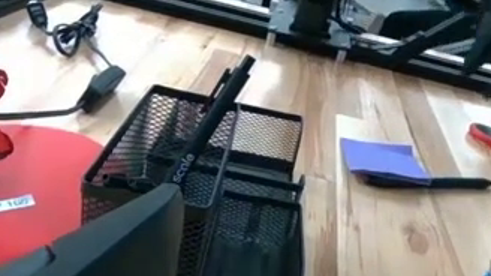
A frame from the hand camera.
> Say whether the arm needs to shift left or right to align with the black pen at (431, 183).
Right, I think.
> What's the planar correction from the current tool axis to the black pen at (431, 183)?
Shift 0.102 meters to the right and 0.155 meters down.
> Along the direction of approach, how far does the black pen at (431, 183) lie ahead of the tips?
0.317 meters in the pointing direction.
